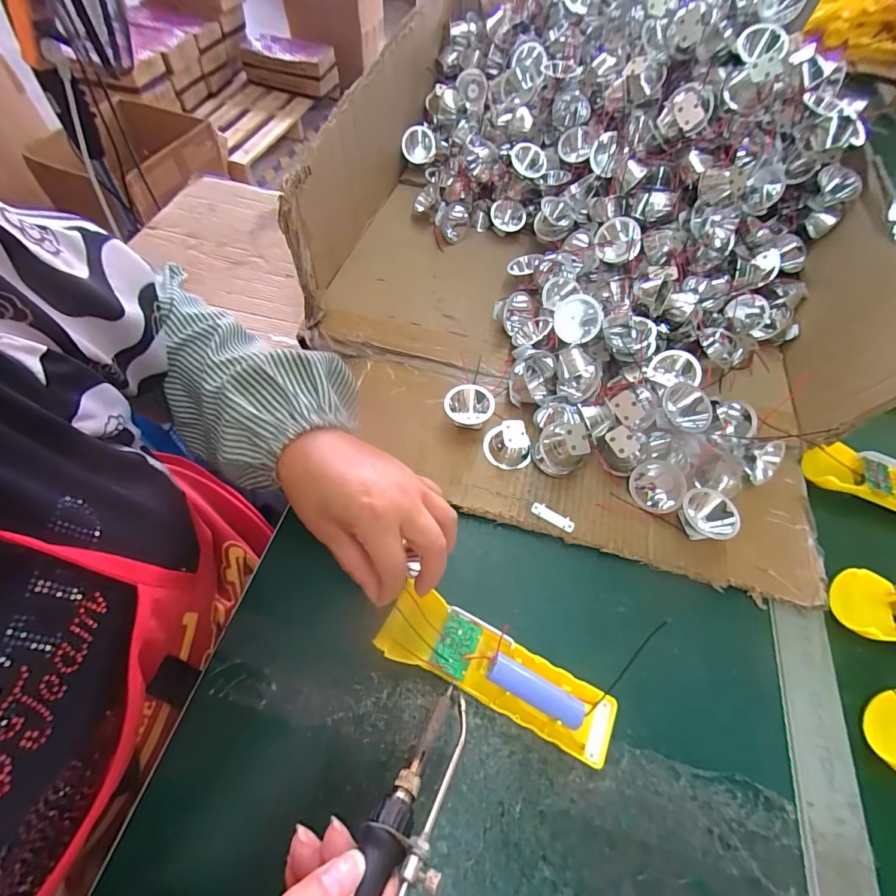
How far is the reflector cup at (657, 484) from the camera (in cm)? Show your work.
Edges: (628, 488), (687, 488)
Actual size ~ 5.1 cm
Size in the image = 687 - 628 = 59 px
Focal length ~ 430 px
Distance from the camera = focal length * actual size / size in the image = 430 * 5.1 / 59 = 37.2 cm
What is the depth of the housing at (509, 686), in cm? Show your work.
Edges: (389, 612), (612, 732)
Actual size ~ 16.6 cm
Size in the image = sqrt((612 - 389)**2 + (732 - 612)**2) = 253 px
Distance from the camera = focal length * actual size / size in the image = 430 * 16.6 / 253 = 28.2 cm
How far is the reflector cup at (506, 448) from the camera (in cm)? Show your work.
Edges: (506, 420), (506, 471)
Actual size ~ 4.5 cm
Size in the image = 471 - 420 = 51 px
Distance from the camera = focal length * actual size / size in the image = 430 * 4.5 / 51 = 37.9 cm
